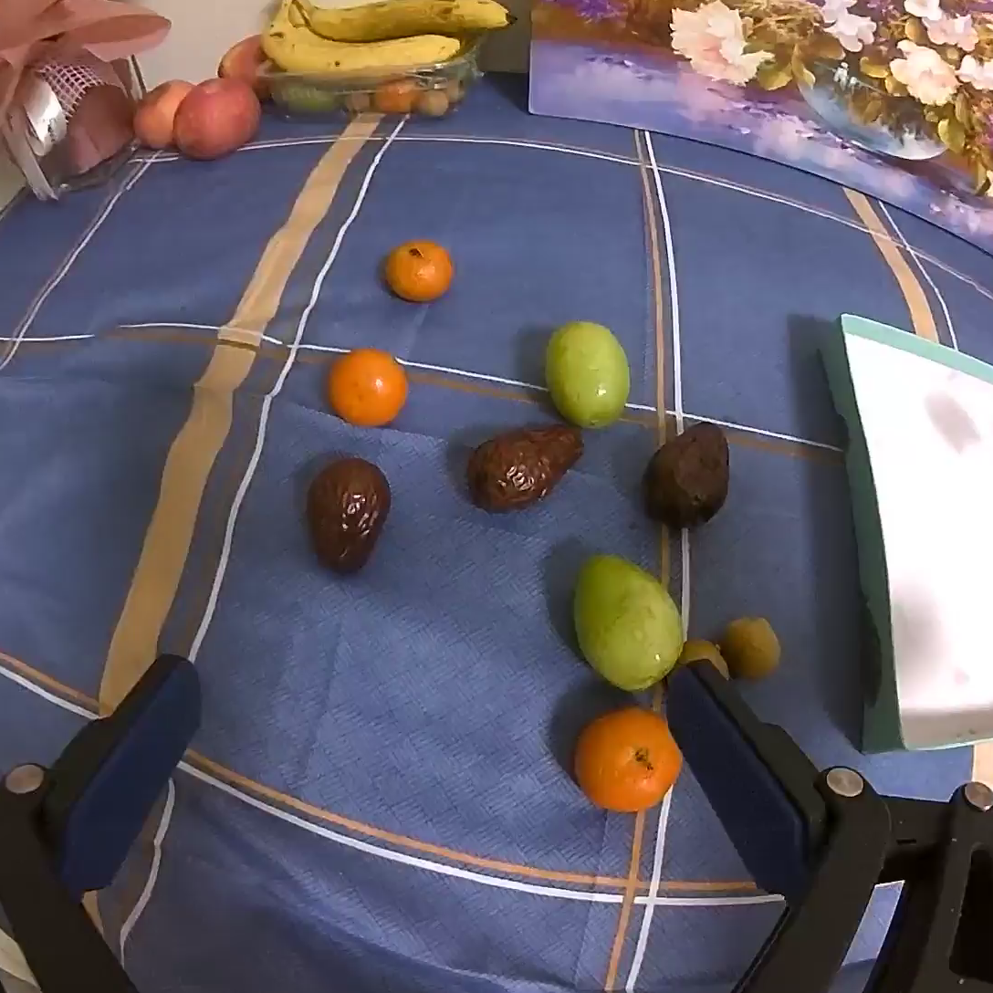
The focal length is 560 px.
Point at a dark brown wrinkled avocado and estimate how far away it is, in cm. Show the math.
Pixel: (346, 492)
Opposite edges: (323, 562), (365, 460)
Size in the image = √((365 - 323)² + (562 - 460)²) = 110 px
True size ≈ 4.4 cm
Distance from the camera = focal length · true size / size in the image = 560 · 4.4 / 110 = 22.4 cm
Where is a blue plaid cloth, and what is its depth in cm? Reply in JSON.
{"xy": [98, 434], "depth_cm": 27.1}
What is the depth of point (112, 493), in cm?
25.5
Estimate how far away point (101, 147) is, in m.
0.387
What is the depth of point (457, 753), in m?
0.196
